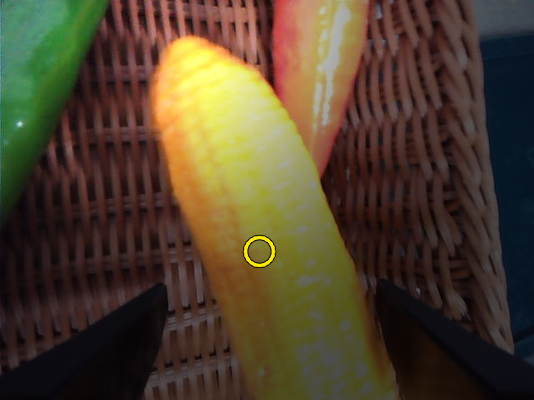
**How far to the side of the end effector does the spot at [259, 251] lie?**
left by 0.5 cm

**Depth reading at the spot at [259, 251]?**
11.2 cm

